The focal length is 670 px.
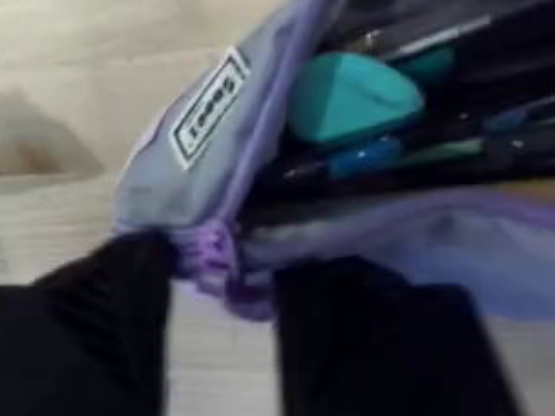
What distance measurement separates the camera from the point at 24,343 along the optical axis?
125mm

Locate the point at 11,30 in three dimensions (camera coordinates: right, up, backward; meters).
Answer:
(-0.117, 0.078, -0.283)

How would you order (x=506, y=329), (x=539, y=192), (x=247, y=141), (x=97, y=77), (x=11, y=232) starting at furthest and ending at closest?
1. (x=11, y=232)
2. (x=97, y=77)
3. (x=506, y=329)
4. (x=539, y=192)
5. (x=247, y=141)

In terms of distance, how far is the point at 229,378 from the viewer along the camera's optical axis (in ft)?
0.957

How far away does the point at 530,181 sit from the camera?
221mm

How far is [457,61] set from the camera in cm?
22.4

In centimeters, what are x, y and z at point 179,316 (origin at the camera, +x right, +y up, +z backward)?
(-4.3, -4.8, -29.1)

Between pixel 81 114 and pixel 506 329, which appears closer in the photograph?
pixel 506 329

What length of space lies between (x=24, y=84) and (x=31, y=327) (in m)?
0.188

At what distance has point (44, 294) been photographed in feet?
0.461

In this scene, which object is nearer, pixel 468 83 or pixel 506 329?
pixel 468 83

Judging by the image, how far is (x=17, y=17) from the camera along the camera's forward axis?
0.921 feet

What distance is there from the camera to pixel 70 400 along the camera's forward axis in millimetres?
111

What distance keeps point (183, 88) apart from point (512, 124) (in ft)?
0.403

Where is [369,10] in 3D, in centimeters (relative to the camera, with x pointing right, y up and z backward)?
(3.0, 6.7, -22.6)

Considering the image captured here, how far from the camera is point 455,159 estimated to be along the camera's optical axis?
0.224 m

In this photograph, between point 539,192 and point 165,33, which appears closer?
point 539,192

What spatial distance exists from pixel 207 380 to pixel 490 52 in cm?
17.7

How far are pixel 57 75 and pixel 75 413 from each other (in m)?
0.206

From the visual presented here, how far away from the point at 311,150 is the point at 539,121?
73 millimetres

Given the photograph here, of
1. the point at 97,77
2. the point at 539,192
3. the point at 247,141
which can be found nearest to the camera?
the point at 247,141

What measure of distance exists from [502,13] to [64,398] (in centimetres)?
17.8

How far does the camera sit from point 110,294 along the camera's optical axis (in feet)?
0.470
